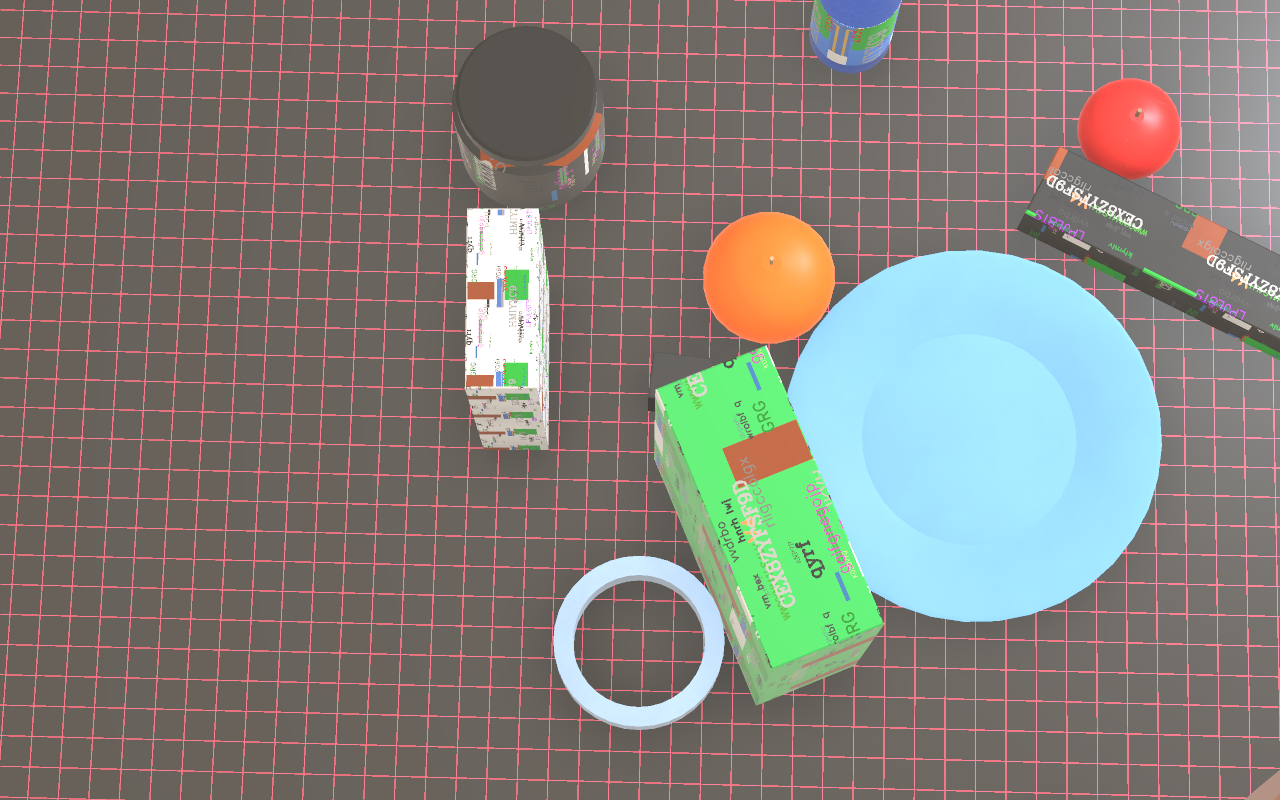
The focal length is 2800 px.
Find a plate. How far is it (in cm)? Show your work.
Pixel: (979, 433)
Edges: (914, 258), (1060, 602)
Span in pixels = sqrt((1060 - 914)**2 + (602 - 258)**2) = 374 px
Real span ~ 21.9 cm
Distance = focal length * real span / span in pixels = 2800 * 21.9 / 374 = 164.0 cm
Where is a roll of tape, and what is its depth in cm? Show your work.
Pixel: (638, 573)
Edges: (578, 581), (699, 703)
Span in pixels = sqrt((699 - 578)**2 + (703 - 581)**2) = 172 px
Real span ~ 9.9 cm
Distance = focal length * real span / span in pixels = 2800 * 9.9 / 172 = 161.2 cm
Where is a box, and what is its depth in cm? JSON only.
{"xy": [762, 525], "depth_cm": 143.8}
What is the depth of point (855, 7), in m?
1.595
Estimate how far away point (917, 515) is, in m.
1.641
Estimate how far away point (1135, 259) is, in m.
1.636
